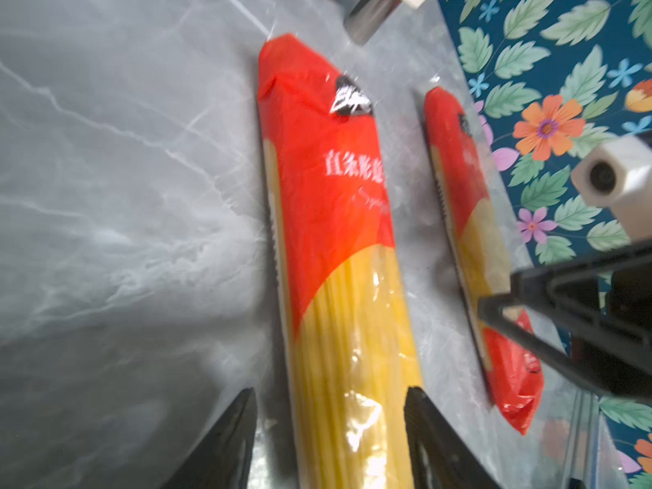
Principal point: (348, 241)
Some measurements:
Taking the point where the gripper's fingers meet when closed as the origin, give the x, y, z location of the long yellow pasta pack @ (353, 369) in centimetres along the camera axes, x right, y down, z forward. 0.9, -0.6, 1.4
